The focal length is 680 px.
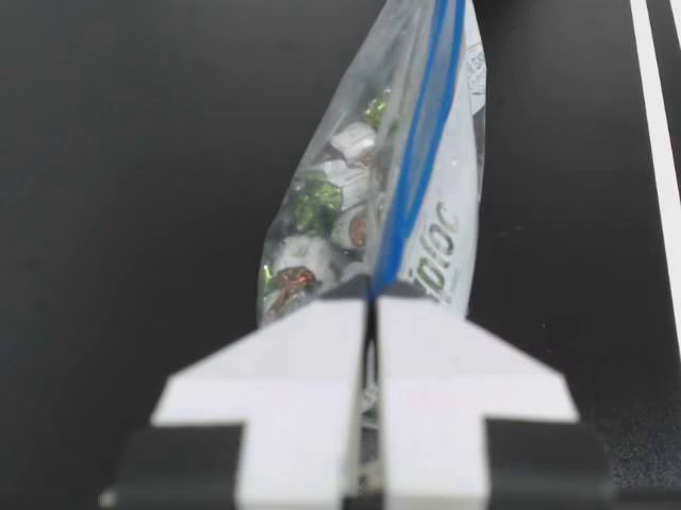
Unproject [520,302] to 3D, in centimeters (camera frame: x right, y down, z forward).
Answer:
(7.4, 2.4, 31.6)

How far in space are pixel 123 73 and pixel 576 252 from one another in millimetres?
267

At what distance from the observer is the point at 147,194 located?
1.098 ft

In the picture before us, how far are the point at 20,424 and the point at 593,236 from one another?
0.273m

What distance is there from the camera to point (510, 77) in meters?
0.414

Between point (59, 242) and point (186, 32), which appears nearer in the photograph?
point (59, 242)

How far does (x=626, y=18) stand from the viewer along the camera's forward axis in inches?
18.22

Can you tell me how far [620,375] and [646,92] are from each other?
203 mm

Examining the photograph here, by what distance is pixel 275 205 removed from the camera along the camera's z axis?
0.338 m

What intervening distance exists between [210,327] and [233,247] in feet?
0.146

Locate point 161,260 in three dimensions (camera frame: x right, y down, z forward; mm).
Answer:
(-92, 4, 312)

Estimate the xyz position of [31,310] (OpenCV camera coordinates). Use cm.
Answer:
(-14.2, 2.6, 29.2)

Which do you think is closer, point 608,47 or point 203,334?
point 203,334

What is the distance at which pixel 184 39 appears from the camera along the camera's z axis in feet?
1.341

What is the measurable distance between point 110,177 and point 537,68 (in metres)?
0.261

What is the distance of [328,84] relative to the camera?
39.5 centimetres

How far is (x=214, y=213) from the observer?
0.332 m

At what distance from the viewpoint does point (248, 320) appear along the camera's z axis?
297mm

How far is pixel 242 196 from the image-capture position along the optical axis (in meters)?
0.339

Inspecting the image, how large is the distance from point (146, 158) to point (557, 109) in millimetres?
234

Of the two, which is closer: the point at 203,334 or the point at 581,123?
the point at 203,334
